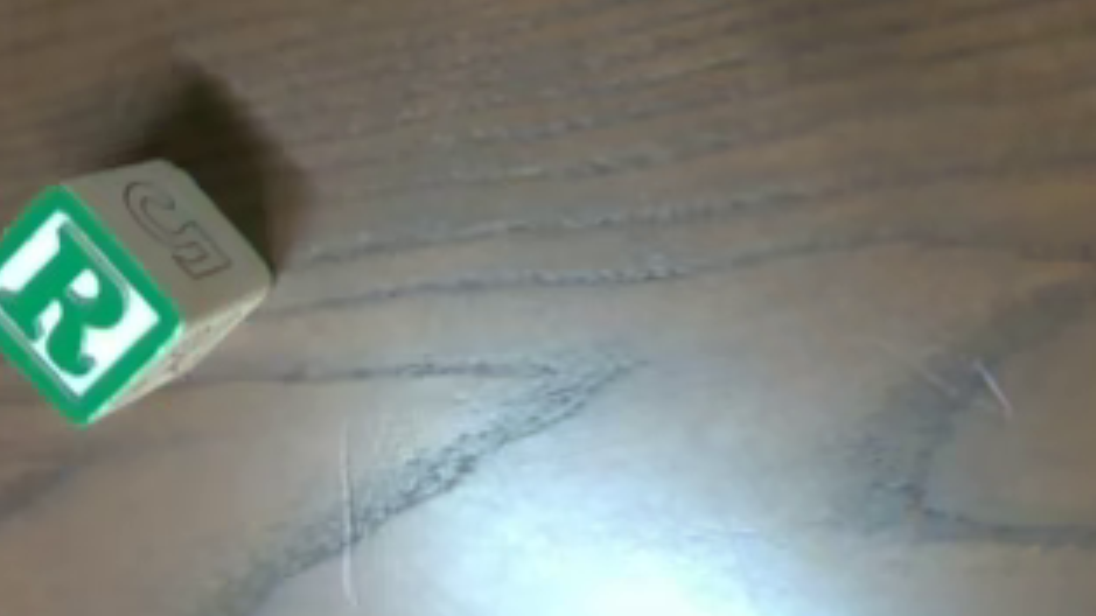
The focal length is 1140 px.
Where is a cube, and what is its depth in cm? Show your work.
Position in the image: (120, 278)
Opposite edges: (23, 373), (201, 195)
Size in pixels = sqrt((201 - 23)**2 + (373 - 195)**2) = 252 px
True size ~ 4.1 cm
Depth = focal length * true size / size in pixels = 1140 * 4.1 / 252 = 18.5 cm
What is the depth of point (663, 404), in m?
0.204
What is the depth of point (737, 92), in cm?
18.8
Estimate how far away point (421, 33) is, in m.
0.190
